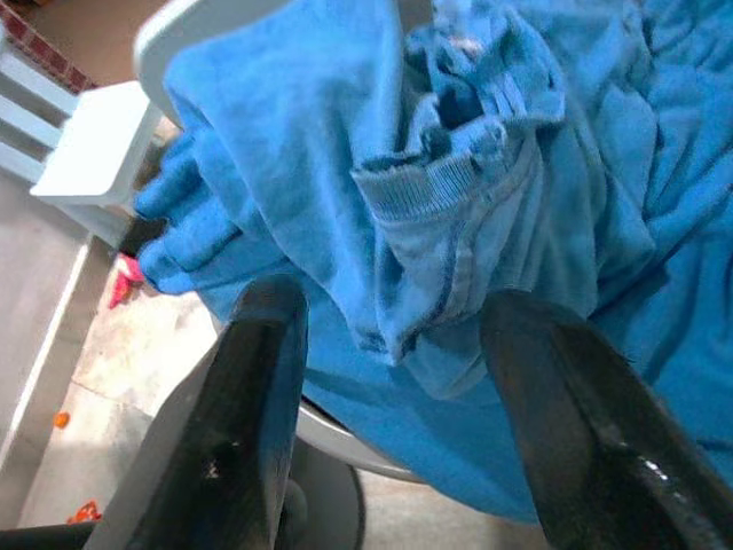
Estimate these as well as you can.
So is pixel (x=149, y=240) further from the camera than 45 centimetres, would you say?
Nope.
Assess if pixel (x=41, y=248) is at a larger distance from the camera than pixel (x=442, y=523).
Yep.
From where the camera stands, is pixel (x=702, y=338) or pixel (x=75, y=331) closer?
Pixel (x=702, y=338).
From where this photo was taken, how far away is pixel (x=33, y=269)? Round it. Write numbers in words.
One hundred ten centimetres.
distance from camera to pixel (x=515, y=193)? Round it. Write numbers in words.
Thirteen centimetres.
Measure the straight-line distance from pixel (x=515, y=193) to pixel (x=702, y=338). Round it. Write numbers in words.
Nine centimetres.
